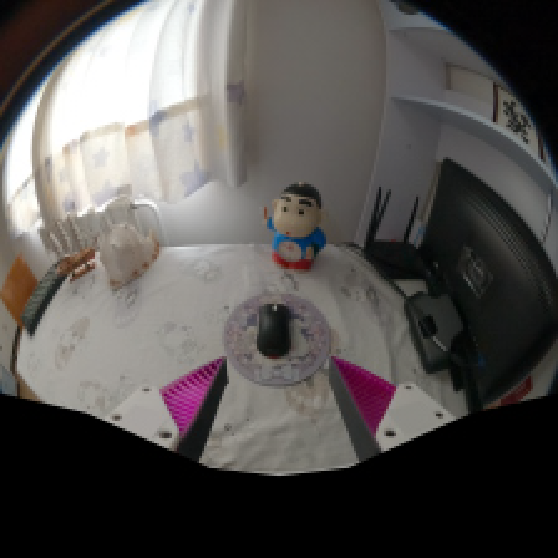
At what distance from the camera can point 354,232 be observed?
0.886 m

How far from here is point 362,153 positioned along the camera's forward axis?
2.095 feet

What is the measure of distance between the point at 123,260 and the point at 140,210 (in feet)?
1.275

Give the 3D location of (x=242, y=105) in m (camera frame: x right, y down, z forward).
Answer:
(-0.106, -0.504, 0.480)

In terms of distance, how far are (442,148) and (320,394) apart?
93.8cm

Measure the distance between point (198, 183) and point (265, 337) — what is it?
1.855ft

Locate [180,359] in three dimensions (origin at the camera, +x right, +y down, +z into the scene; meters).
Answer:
(-0.201, 0.166, 0.389)

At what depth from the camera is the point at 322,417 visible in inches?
13.01

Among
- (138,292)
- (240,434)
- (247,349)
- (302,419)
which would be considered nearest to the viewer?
(240,434)

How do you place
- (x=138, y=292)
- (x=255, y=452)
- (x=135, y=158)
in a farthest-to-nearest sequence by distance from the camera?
1. (x=135, y=158)
2. (x=138, y=292)
3. (x=255, y=452)

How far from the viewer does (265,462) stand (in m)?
0.265

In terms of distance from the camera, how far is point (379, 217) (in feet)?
1.937

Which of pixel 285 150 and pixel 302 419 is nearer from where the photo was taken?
pixel 302 419

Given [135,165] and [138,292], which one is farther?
[135,165]

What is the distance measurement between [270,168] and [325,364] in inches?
25.03

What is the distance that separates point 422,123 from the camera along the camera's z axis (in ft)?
1.613

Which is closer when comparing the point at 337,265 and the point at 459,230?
the point at 459,230

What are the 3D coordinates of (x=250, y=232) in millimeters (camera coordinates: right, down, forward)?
(-119, -186, 878)

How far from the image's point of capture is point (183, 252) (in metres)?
0.616

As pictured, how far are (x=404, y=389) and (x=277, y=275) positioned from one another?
1.612 ft

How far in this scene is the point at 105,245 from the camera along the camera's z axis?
0.444 m

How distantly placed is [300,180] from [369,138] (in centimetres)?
30.7

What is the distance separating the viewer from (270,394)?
36.0 cm
